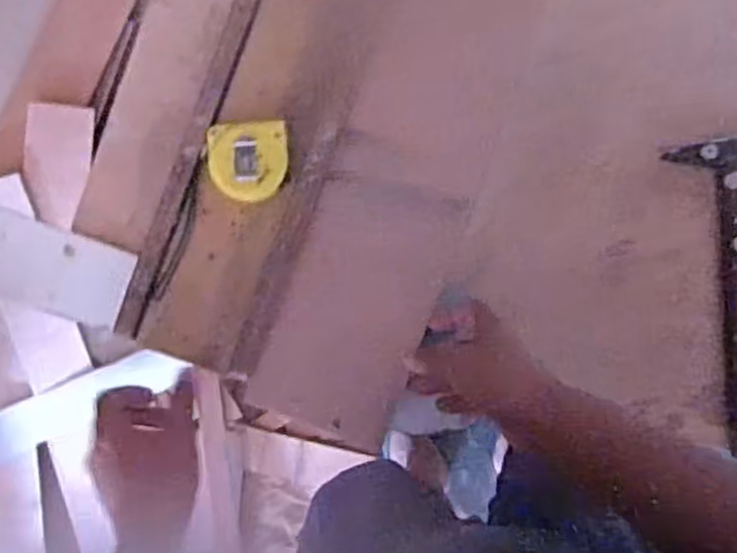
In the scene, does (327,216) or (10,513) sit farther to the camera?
(10,513)

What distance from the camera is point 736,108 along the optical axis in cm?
65.5

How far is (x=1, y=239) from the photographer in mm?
652

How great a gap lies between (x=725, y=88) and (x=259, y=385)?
0.48m

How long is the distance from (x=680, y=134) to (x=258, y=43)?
0.38 m

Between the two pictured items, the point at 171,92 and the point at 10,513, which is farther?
the point at 10,513

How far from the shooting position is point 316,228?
65.0 cm

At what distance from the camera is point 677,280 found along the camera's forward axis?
65.7 cm

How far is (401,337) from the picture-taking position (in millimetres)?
649

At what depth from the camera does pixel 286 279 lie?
64.8 cm

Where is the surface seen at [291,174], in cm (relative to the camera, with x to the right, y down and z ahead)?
(-6.6, -8.8, 64.4)

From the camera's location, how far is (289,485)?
1.36 metres

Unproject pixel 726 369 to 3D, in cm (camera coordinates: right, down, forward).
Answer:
(30.8, 8.0, 64.4)

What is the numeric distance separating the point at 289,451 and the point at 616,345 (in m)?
0.83

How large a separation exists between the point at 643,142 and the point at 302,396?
0.38 meters

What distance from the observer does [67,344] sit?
126.9 cm

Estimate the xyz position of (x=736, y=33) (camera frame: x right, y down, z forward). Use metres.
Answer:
(0.320, -0.211, 0.650)

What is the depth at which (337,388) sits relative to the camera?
0.64 meters

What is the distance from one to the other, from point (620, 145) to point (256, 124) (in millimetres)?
323

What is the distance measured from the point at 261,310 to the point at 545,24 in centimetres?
36.1

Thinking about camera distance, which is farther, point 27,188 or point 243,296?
point 27,188
